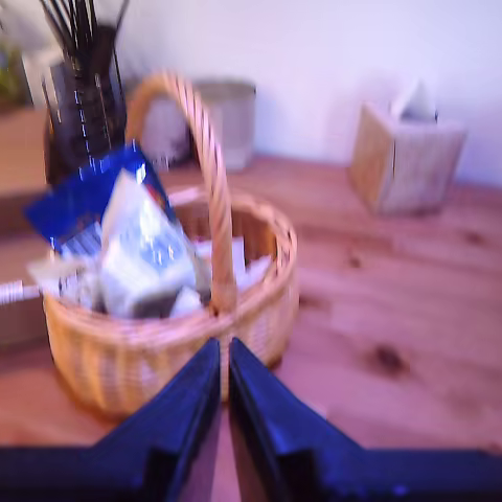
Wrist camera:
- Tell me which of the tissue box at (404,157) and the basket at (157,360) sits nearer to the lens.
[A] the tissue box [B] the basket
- [B] the basket
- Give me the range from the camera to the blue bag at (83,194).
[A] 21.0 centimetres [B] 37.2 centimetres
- [B] 37.2 centimetres
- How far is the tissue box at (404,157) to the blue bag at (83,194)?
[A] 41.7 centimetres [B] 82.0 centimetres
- [A] 41.7 centimetres
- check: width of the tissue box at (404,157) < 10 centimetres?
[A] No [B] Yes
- [A] No
